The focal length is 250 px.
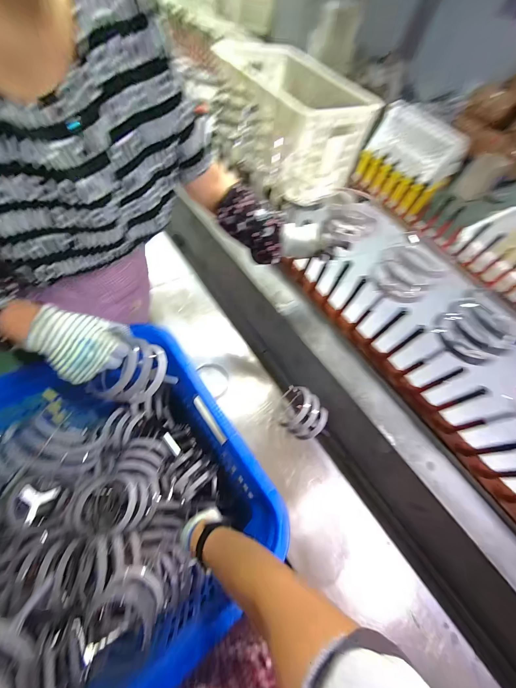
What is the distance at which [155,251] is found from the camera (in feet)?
3.17

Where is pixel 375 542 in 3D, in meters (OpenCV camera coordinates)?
(0.280, 0.474, 0.607)

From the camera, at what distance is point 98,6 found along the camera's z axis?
0.28 meters

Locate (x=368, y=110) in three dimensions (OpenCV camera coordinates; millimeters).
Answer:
(368, -781, 850)

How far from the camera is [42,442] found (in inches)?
23.45

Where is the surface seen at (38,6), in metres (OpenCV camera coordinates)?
(-0.202, -0.309, 0.233)

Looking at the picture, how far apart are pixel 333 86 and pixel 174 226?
0.89 m

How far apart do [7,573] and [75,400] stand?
0.37 metres

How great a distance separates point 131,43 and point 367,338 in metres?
0.65

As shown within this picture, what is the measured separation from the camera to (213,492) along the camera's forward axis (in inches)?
26.77

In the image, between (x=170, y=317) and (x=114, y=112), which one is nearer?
(x=114, y=112)

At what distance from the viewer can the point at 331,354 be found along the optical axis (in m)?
0.62

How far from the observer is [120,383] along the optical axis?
40.6cm

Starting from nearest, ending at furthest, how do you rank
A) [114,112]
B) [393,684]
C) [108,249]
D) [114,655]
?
[393,684] < [114,112] < [108,249] < [114,655]

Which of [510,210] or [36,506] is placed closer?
[36,506]

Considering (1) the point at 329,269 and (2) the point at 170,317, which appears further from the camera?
(2) the point at 170,317

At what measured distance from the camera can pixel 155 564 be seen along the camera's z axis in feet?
1.92

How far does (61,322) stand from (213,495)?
0.56 m

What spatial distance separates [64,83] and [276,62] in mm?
1222

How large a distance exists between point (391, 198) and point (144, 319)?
1073mm

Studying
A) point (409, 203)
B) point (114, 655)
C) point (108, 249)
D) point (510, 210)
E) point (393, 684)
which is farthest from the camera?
point (510, 210)

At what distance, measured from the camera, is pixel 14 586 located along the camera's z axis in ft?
1.55

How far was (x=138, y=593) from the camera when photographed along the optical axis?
53.4cm
